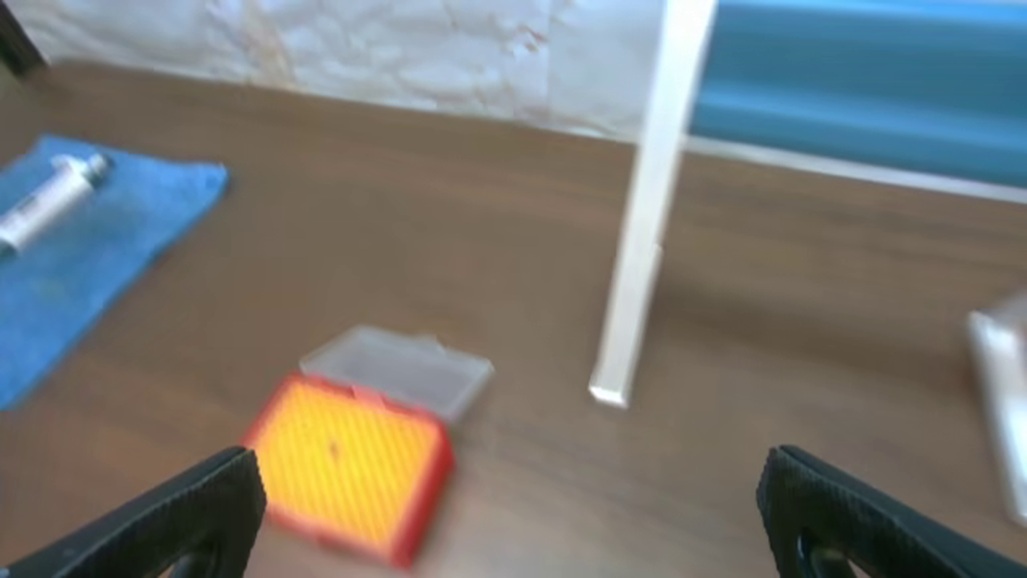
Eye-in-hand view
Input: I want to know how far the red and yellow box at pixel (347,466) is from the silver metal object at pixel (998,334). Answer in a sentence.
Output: The distance of the red and yellow box at pixel (347,466) from the silver metal object at pixel (998,334) is about 49.5 centimeters.
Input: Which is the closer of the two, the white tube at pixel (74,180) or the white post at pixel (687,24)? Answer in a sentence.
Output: Of the white tube at pixel (74,180) and the white post at pixel (687,24), the one in front from the camera's view is the white post.
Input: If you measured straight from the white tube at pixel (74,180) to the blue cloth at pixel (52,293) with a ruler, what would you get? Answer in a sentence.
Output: From the white tube at pixel (74,180) to the blue cloth at pixel (52,293) it is 15.5 centimeters.
